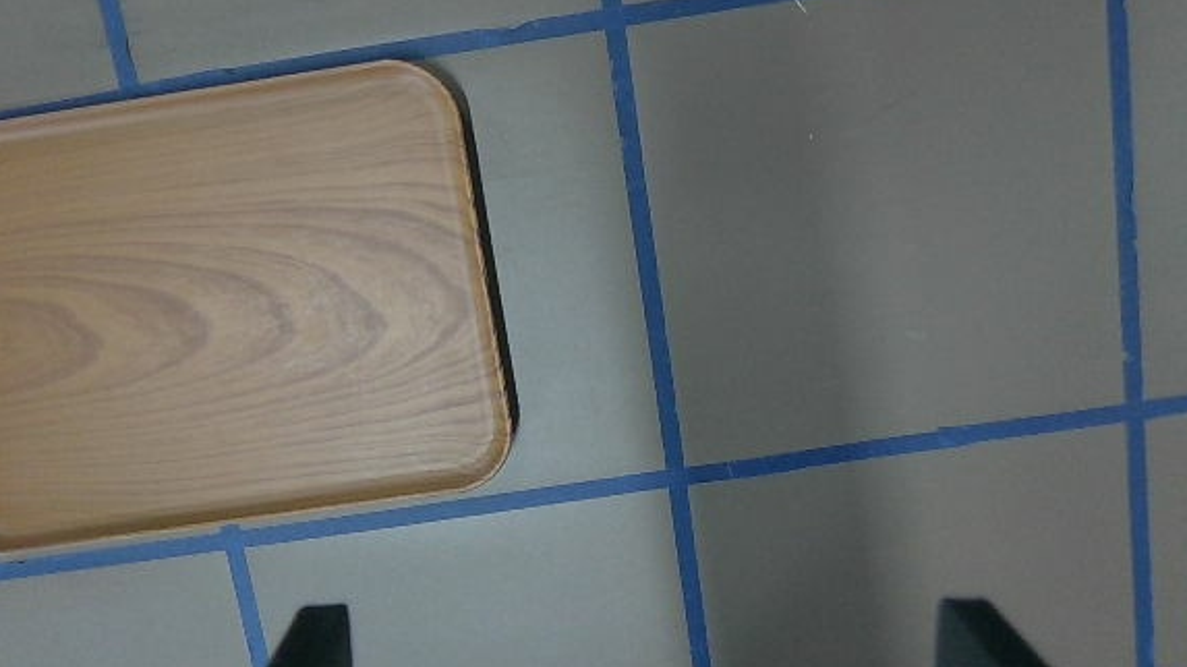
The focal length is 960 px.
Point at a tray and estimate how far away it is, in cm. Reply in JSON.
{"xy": [195, 307], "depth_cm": 49.5}
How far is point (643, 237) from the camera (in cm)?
48.8
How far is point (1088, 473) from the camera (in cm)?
51.0
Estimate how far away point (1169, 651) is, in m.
0.529
